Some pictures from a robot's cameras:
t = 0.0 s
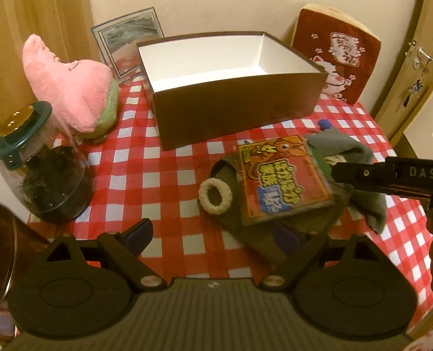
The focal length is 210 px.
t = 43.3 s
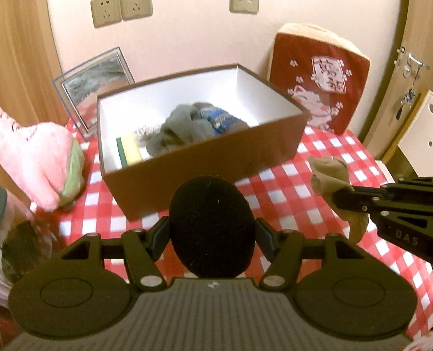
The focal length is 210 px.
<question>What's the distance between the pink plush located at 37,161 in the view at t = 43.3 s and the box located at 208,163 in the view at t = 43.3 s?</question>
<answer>They're about 272 millimetres apart.</answer>
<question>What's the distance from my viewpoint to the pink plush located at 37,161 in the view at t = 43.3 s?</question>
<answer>234 millimetres, roughly.</answer>
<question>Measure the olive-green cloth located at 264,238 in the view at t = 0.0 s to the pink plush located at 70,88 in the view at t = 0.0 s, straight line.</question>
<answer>That's roughly 361 millimetres.</answer>
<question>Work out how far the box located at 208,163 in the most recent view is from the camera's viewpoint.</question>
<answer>Around 299 millimetres.</answer>
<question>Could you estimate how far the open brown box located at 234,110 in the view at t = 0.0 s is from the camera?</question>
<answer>337 millimetres.</answer>
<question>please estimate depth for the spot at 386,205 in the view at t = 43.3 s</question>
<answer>Close to 125 millimetres.</answer>
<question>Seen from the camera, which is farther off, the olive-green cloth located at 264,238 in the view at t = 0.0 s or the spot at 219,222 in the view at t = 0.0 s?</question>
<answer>Probably the spot at 219,222 in the view at t = 0.0 s.</answer>
